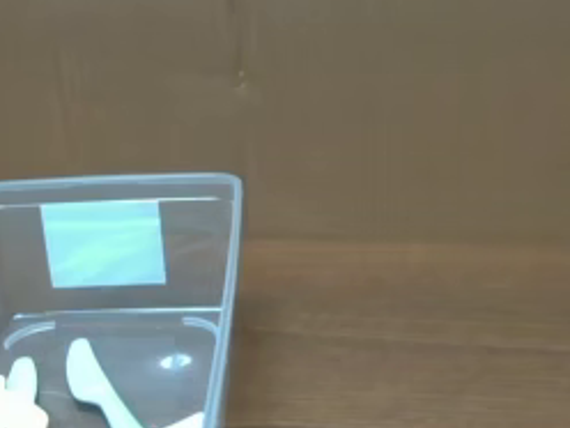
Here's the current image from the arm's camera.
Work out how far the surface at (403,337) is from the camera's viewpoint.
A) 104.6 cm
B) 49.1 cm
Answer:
B
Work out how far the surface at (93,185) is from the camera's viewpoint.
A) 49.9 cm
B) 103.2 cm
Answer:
A
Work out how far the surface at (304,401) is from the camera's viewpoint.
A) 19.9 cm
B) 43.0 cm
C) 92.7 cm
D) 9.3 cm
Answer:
B
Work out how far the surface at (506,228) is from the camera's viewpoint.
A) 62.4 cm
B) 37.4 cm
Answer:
A
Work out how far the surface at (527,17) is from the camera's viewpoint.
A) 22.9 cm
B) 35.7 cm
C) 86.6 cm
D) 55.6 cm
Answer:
D
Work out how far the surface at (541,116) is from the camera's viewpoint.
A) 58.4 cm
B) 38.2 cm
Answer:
A
